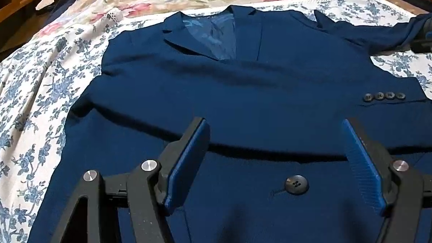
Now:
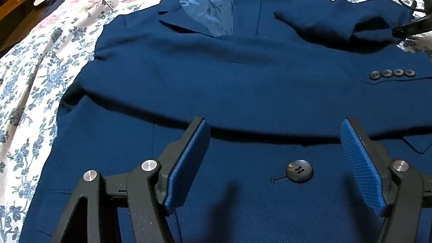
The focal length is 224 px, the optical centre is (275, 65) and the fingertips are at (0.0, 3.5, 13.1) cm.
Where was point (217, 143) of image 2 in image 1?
[221, 158]
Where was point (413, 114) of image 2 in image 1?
[402, 134]
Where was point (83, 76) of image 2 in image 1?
[92, 90]
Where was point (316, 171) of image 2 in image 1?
[312, 185]
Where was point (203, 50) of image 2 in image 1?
[207, 73]
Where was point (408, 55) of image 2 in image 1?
[400, 80]
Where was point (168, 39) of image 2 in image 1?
[174, 60]
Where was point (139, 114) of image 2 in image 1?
[148, 130]
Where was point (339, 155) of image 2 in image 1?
[333, 171]
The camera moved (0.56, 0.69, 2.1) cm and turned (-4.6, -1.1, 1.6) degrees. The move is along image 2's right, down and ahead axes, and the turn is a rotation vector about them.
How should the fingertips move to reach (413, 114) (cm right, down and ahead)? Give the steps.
Same point in image 1: (402, 134)
Lens distortion: too large to triangulate
Estimated depth: about 18.1 cm
Right of the camera: about 13.2 cm
Down from the camera: about 4.6 cm
Offset = (right, down, depth) - fingertips = (13.2, 4.6, 18.1) - (0.0, 3.5, 13.1) = (13.2, 1.1, 5.0) cm
Between the fingers? no
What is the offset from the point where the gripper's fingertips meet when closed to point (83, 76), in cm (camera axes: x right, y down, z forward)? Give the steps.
Same point in image 1: (92, 90)
Lens distortion: too large to triangulate
Estimated depth: about 19.8 cm
Right of the camera: about -23.4 cm
Down from the camera: about 1.3 cm
Offset = (right, down, depth) - fingertips = (-23.4, 1.3, 19.8) - (0.0, 3.5, 13.1) = (-23.4, -2.2, 6.7) cm
Between the fingers? no
